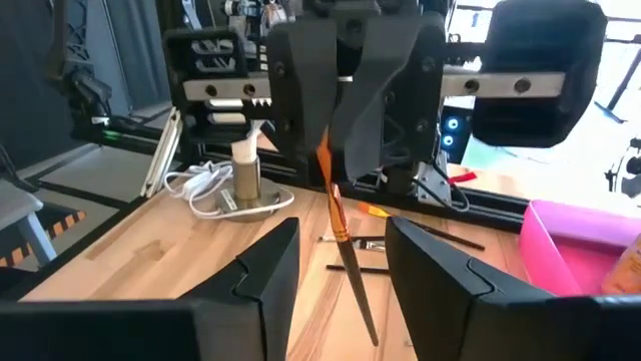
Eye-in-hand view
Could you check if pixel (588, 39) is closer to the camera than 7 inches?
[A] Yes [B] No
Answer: [A]
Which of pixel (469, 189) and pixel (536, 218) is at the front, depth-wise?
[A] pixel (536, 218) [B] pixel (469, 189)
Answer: [A]
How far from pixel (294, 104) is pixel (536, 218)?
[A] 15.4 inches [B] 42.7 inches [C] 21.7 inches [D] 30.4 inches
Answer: [A]
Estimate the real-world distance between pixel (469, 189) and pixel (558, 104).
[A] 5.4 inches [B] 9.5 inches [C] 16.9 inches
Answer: [C]
